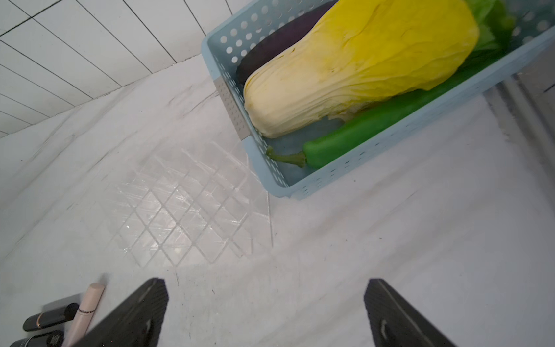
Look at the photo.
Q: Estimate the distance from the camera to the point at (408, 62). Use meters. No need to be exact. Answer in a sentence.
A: The depth at the point at (408, 62) is 0.20 m.
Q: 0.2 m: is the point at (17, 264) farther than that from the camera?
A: Yes
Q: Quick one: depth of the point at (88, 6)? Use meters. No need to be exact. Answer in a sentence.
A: Seen from the camera, the point at (88, 6) lies at a depth of 0.31 m.
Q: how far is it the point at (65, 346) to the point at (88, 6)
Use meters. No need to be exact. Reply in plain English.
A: Straight-line distance, the point at (65, 346) to the point at (88, 6): 0.45 m.
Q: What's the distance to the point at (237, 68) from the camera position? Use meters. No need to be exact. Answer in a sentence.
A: The picture puts the point at (237, 68) at a depth of 0.29 m.
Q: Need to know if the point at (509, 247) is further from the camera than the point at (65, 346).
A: No
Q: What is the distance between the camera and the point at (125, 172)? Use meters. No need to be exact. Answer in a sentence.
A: The point at (125, 172) is at a depth of 0.35 m.
